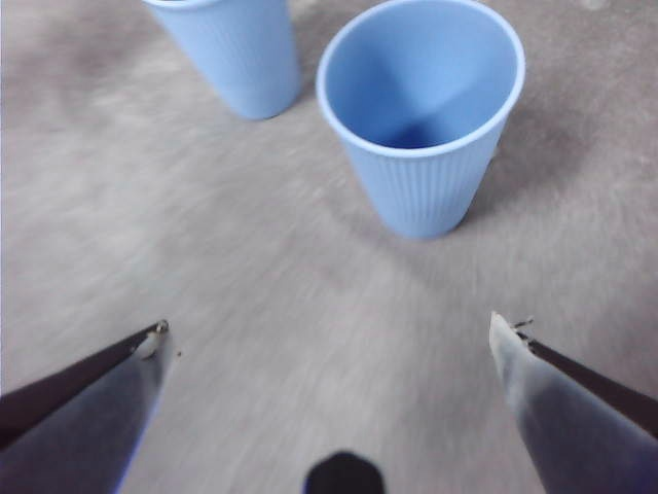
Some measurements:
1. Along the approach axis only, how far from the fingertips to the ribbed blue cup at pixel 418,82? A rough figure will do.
14cm
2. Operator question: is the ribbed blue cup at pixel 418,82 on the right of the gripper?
yes
